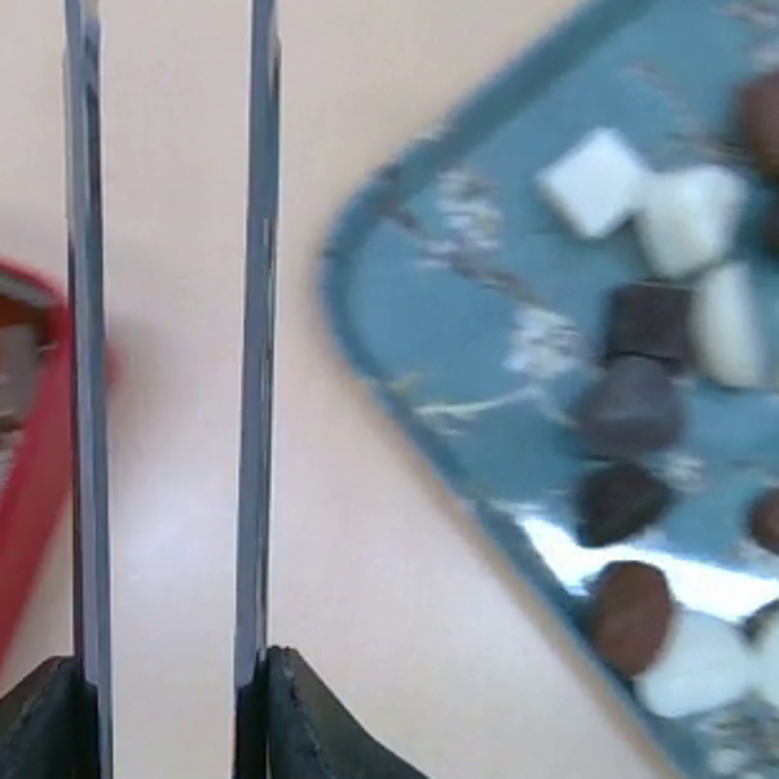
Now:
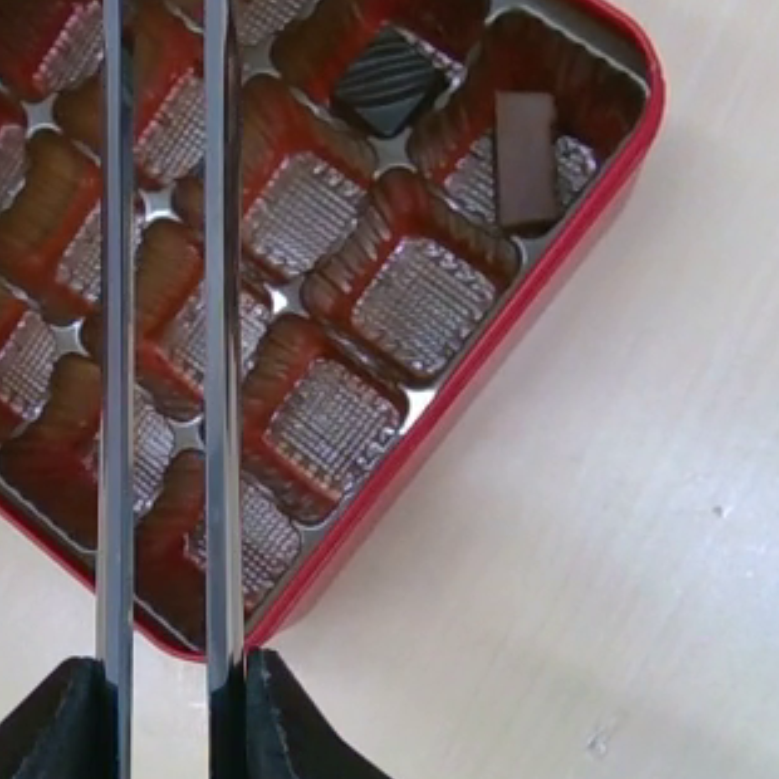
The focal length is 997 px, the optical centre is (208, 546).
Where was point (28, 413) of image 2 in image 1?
out of view
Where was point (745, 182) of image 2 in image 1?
[192, 349]
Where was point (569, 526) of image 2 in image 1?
[145, 627]
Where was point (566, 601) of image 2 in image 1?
[159, 686]
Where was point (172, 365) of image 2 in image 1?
out of view
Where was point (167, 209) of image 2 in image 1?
out of view
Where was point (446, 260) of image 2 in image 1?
out of view
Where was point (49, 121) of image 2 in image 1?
out of view
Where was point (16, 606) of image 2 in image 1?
out of view
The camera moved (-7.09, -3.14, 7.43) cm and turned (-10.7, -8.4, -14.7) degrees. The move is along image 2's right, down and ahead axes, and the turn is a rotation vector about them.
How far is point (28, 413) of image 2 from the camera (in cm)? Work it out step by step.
In image 1: out of view, so can't triangulate
Depth ≈ 28.5 cm
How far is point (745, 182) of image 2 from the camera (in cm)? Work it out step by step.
In image 1: (192, 349)
Lens distortion: small
Without the rotation = (192, 349) rotated by (10.7, 8.4, 14.7) degrees = (420, 166)
Disparity in x = 420 - 745 = -325 px
Pixels from centre = 420 - 208 = 212 px
Depth = (focal length * move right - pixels from centre * move ahead) / disparity = (997 * (-7.09) - 212 * 7.43) / (-325) = (-7068.73 - 1575.16) / (-325) = -8643.89 / (-325) = 26.6 cm
